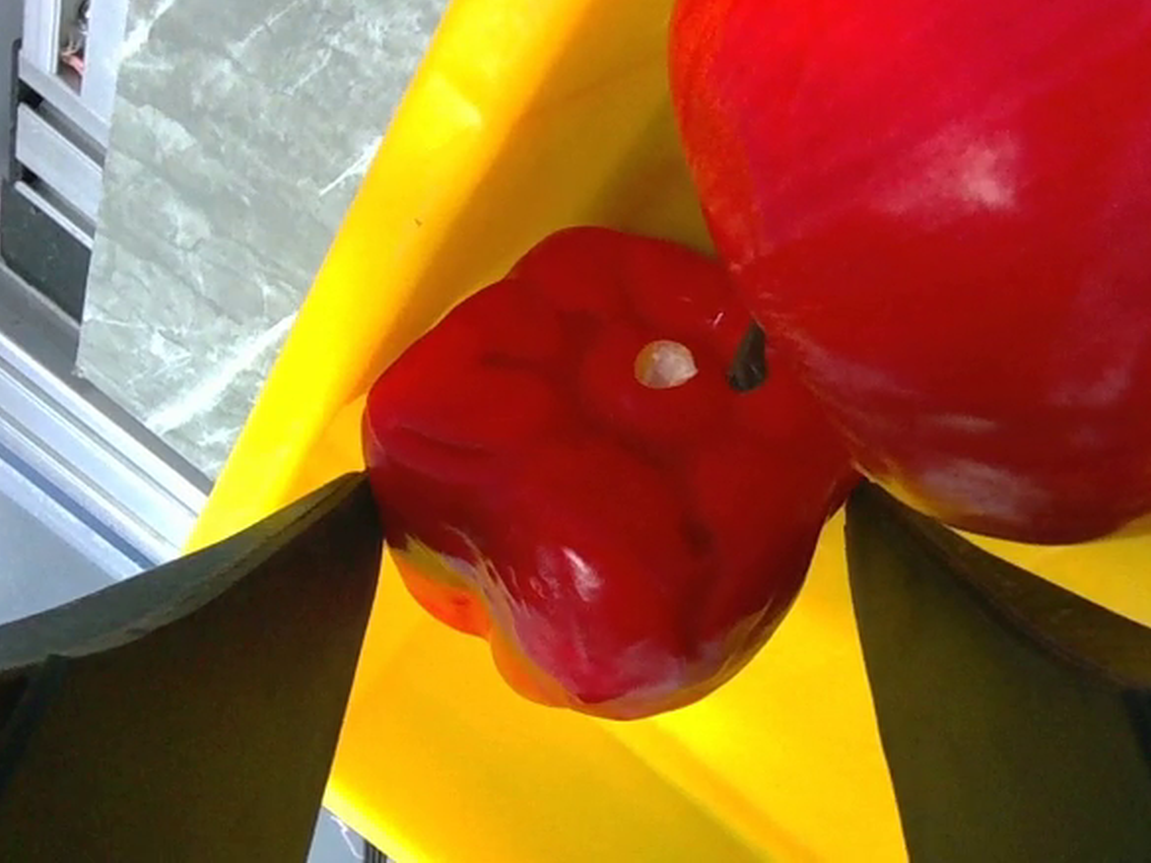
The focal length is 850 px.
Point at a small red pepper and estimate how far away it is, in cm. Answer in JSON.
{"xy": [608, 491], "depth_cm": 10.4}
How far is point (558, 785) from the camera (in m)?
0.235
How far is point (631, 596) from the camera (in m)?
0.100
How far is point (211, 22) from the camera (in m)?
0.172
